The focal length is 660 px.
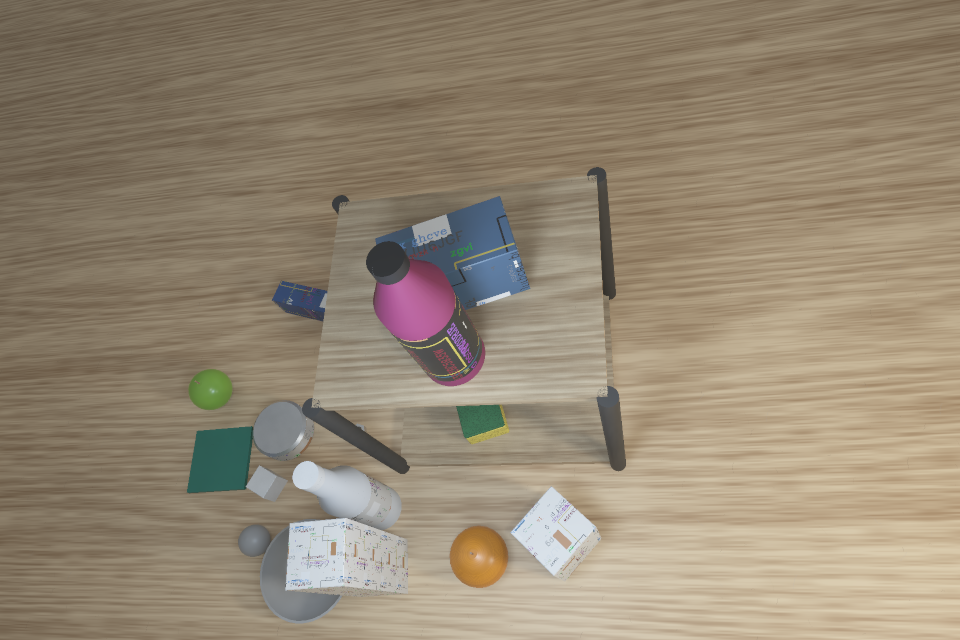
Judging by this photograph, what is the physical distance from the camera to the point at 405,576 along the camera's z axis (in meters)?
0.86

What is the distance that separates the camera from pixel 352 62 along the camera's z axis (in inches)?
50.91

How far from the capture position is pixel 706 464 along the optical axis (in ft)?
2.78

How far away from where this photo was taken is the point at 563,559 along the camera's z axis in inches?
28.67

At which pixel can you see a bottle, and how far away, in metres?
(350, 494), 0.770 metres

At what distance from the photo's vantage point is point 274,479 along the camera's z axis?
0.93m

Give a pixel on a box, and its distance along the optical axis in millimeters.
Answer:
(345, 559), 690 millimeters

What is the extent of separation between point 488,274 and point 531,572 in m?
0.42

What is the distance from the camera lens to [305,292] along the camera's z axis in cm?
103.4

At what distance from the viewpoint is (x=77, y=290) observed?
1.21 meters

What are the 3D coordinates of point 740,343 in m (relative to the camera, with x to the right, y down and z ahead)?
(0.354, 0.032, 0.901)

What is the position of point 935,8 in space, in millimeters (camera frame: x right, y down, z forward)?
(722, -494, 1050)

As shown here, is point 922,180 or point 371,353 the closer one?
point 371,353

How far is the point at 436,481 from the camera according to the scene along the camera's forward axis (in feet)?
3.00

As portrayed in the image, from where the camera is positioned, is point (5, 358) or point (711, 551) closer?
point (711, 551)

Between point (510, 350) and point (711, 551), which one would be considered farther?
point (711, 551)

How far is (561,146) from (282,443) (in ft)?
2.11

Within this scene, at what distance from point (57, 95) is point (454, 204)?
120.7 cm

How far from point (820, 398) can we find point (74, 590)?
107.7 cm
